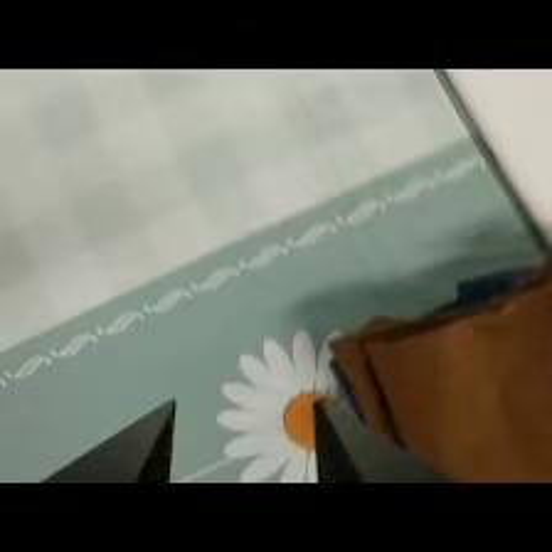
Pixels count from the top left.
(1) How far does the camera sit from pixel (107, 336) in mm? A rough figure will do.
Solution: 390 millimeters.
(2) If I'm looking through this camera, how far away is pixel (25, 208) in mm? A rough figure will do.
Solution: 412 millimeters.
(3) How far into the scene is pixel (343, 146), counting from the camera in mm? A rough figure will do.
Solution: 390 millimeters.
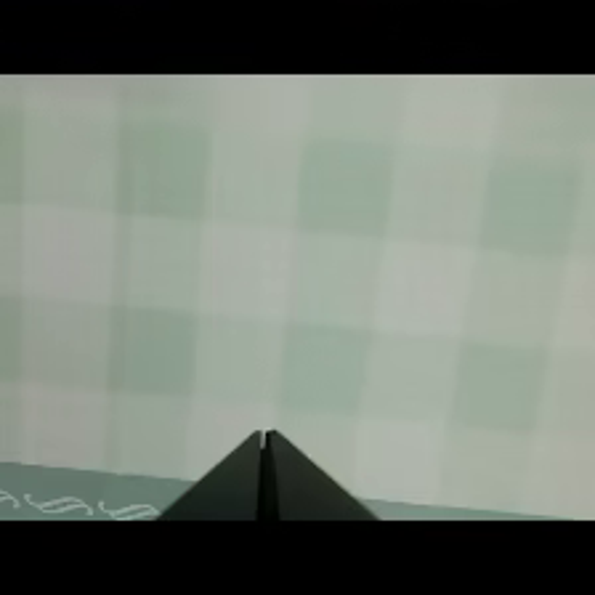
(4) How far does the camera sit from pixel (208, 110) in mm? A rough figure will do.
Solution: 276 millimeters.
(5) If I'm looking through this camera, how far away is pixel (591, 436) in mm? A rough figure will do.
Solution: 302 millimeters.
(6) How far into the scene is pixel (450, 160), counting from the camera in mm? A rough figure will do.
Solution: 278 millimeters.
